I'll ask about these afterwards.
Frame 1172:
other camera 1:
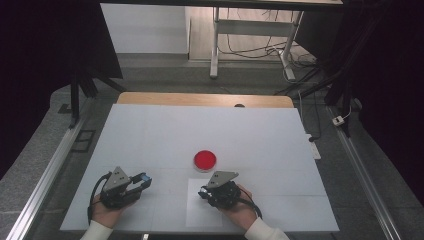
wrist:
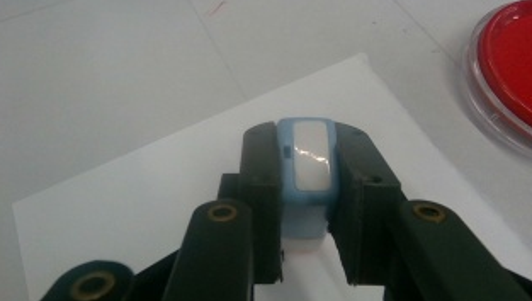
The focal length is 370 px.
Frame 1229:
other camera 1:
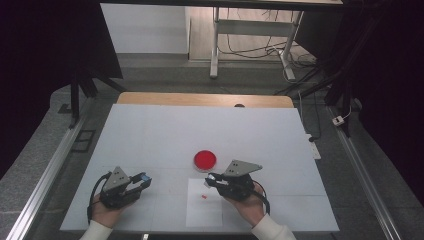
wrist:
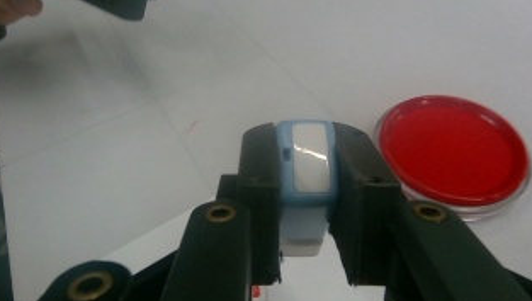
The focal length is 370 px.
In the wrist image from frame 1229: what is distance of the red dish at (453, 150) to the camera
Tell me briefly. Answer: About 20.0 centimeters.
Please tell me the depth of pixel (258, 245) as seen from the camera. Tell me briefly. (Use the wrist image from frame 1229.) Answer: 7.1 centimeters from the camera.
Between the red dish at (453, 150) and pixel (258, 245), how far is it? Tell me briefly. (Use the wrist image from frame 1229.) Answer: Estimated: 16.6 centimeters.
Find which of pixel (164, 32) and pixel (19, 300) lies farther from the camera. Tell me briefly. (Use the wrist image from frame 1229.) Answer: Pixel (164, 32) is farther.
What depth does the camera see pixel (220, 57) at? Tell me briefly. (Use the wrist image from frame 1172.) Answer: It's 16.6 centimeters away.
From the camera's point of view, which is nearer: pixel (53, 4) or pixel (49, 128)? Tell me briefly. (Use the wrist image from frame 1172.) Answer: Pixel (49, 128), I think.
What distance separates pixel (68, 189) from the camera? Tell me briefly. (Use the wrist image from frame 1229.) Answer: About 22.2 centimeters from the camera.
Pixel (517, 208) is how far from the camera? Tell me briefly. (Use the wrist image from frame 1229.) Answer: Close to 18.8 centimeters.
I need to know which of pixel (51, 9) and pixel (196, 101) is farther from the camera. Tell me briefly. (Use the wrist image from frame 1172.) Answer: Looks like pixel (51, 9).
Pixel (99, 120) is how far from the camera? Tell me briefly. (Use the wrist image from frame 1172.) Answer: Close to 15.2 centimeters.
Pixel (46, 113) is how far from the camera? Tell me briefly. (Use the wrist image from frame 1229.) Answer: I'd say 26.7 centimeters.
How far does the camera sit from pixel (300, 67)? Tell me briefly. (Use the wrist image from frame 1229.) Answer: Its depth is about 27.5 centimeters.
